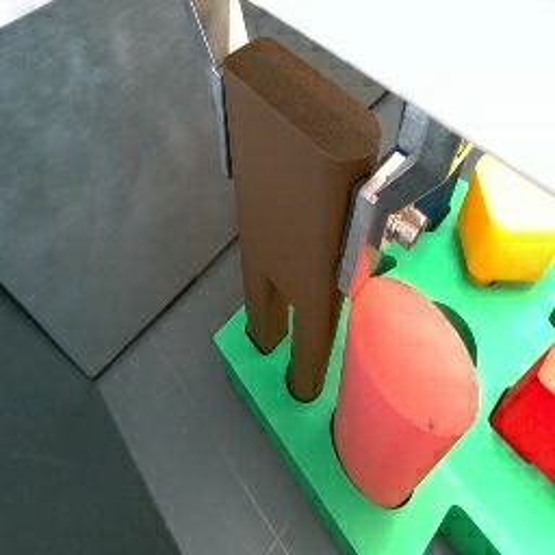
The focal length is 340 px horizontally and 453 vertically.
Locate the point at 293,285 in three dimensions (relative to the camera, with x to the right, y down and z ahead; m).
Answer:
(0.011, 0.002, 0.161)

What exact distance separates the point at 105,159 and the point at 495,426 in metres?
0.323

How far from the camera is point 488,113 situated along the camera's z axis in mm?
65

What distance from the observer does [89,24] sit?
28.2 cm

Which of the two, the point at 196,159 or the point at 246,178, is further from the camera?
the point at 196,159

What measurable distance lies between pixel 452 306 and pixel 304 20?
0.205 m

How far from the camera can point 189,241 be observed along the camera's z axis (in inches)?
12.83

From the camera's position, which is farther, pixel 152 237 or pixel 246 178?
pixel 152 237

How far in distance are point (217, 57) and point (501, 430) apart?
0.212 m

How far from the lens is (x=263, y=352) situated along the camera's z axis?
23.9 cm

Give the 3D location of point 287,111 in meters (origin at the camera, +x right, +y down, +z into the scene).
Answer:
(0.006, -0.043, 0.116)

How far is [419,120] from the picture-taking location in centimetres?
9.3

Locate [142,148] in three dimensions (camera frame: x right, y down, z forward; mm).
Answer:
(-116, -89, 304)

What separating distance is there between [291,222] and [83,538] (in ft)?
0.523

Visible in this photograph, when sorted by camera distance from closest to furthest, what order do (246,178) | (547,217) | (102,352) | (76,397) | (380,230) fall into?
(380,230), (246,178), (547,217), (76,397), (102,352)

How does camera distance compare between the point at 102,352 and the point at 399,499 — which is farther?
the point at 102,352

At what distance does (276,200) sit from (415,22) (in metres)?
0.079

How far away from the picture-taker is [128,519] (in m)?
0.212

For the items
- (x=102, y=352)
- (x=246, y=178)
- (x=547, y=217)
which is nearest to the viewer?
(x=246, y=178)

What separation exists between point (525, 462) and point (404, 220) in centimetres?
16.1

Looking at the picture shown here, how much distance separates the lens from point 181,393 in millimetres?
285

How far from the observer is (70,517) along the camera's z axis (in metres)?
0.173

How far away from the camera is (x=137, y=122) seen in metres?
0.302
